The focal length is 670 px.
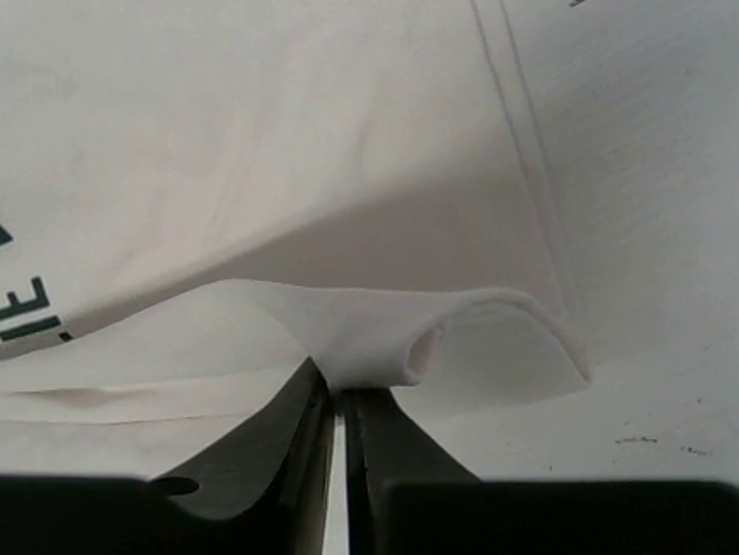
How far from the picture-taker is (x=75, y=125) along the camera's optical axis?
8.66 inches

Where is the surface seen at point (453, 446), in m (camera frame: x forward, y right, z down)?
(0.263, 0.033, 0.067)

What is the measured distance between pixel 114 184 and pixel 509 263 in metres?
0.14

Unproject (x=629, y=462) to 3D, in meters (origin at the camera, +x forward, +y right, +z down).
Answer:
(0.259, 0.102, 0.073)

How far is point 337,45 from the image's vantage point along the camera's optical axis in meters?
0.20

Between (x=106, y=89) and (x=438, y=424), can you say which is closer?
(x=106, y=89)

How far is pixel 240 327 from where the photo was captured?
23.9 centimetres

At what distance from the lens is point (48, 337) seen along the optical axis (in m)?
0.26

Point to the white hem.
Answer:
(395, 334)

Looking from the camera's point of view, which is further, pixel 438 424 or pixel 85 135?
pixel 438 424

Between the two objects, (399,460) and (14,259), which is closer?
(399,460)

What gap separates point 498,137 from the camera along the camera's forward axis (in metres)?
0.21

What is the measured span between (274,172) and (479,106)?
69 millimetres

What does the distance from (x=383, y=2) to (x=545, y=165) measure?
7.0 cm

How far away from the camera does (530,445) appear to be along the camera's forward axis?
0.26 m

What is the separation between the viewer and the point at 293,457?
0.09 meters

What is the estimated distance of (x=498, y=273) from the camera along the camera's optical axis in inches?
9.02

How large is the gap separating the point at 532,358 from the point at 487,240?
49 mm
